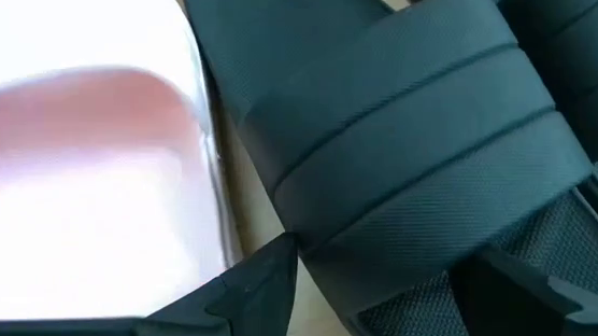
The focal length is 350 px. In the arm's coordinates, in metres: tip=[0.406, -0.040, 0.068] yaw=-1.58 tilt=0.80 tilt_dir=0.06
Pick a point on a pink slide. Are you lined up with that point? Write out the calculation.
Pink slide: pixel (90, 153)
Going straight down, the gripper lands at: (377, 245)
Error right in the picture ≈ -0.107 m
Error up in the picture ≈ 0.037 m
Picture right, in the arm's axes = (cos(yaw), sin(yaw)) = (cos(-1.58), sin(-1.58)) = (-0.009, -1.000)
Picture up, in the arm's axes = (-sin(yaw), cos(yaw)) = (1.000, -0.009)
Move = error right · picture right + error up · picture up = -0.107 · (-0.009, -1.000) + 0.037 · (1.000, -0.009) = (0.038, 0.107) m
Goal = tip + move = (0.406, -0.040) + (0.038, 0.107) = (0.444, 0.067) m
Length of the move = √(0.038² + 0.107²) = 0.114 m
Lined up (within 0.02 m)? 0.114 ≥ 0.02, so no
